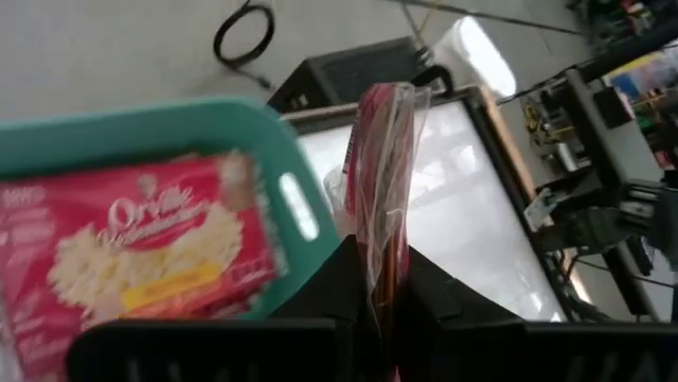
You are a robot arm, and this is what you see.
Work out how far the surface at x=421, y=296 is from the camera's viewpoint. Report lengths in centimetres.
6.7
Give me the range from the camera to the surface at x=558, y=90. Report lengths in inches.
38.0
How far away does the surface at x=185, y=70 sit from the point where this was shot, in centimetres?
125.8
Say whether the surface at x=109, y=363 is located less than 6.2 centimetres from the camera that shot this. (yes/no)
yes
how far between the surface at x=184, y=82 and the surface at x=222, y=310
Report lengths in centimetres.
120.5
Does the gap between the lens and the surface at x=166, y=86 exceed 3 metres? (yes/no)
no
